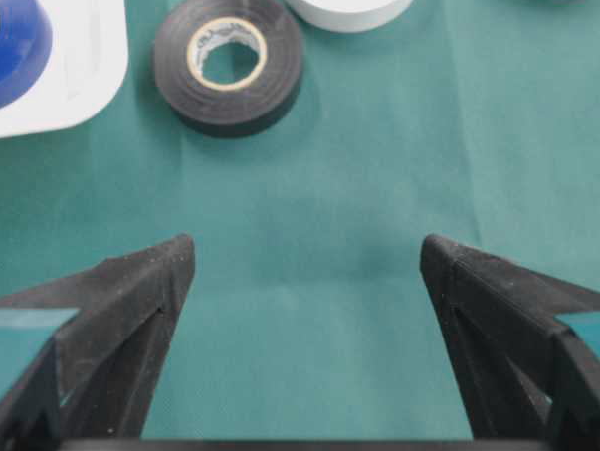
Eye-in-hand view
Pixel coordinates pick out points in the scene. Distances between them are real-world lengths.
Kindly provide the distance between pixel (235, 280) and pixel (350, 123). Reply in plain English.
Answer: The distance separating pixel (235, 280) and pixel (350, 123) is roughly 9 cm.
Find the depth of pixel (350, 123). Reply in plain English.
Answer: From the viewpoint of this photo, pixel (350, 123) is 30 cm away.
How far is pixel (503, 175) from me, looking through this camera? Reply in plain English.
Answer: Seen from the camera, pixel (503, 175) lies at a depth of 30 cm.
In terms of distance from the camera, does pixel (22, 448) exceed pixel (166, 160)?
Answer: No.
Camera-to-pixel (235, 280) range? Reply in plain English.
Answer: Pixel (235, 280) has a depth from the camera of 29 cm.
